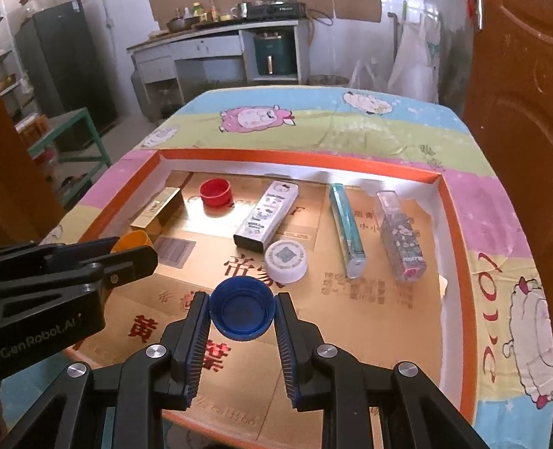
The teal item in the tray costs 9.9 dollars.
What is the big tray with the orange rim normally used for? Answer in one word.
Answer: Carrying
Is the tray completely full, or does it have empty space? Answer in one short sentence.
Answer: The tray has plenty of empty space.
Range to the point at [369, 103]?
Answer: 42.0 cm
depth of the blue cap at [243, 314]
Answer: 11.8 cm
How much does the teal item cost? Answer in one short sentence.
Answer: The teal item costs 9.9 dollars.
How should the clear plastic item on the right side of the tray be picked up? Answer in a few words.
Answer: Gently, by its long sides.
